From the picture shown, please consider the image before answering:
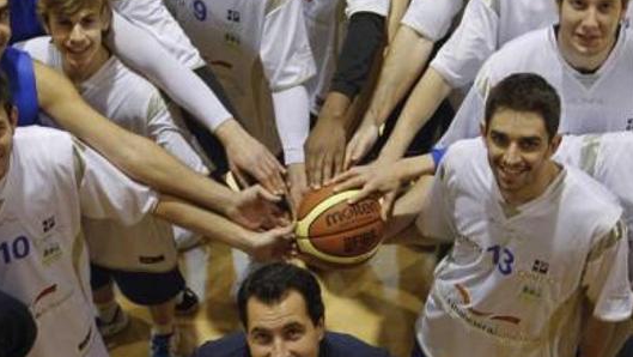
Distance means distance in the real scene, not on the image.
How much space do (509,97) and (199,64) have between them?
1246 mm

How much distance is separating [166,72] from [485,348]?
1250mm

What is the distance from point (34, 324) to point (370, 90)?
1.35 meters

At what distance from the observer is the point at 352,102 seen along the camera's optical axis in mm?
4086

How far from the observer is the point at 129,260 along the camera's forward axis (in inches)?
161

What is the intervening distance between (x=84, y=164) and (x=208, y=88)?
0.67 metres

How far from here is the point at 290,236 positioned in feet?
12.3

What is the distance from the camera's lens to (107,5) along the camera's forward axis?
12.5ft

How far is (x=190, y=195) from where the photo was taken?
374cm

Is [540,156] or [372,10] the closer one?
[540,156]

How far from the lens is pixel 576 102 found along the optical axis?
364cm

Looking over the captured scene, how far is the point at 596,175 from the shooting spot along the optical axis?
3444mm

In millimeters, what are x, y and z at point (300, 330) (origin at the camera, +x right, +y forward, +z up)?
(-35, 2974, -343)

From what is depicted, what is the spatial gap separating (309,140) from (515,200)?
0.89m

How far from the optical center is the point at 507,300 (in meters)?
3.47

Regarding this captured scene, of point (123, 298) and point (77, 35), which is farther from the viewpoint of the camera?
point (123, 298)

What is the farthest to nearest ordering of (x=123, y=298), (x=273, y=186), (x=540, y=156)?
(x=123, y=298) → (x=273, y=186) → (x=540, y=156)

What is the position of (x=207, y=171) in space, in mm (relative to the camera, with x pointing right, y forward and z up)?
(-336, 4030, 20)

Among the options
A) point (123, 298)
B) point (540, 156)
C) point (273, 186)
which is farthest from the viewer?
point (123, 298)

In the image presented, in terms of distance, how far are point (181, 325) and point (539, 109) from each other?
1929mm

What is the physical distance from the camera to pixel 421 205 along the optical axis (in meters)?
3.69

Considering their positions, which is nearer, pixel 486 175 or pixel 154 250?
pixel 486 175

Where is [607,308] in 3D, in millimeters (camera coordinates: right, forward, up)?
(750, 3381, -335)
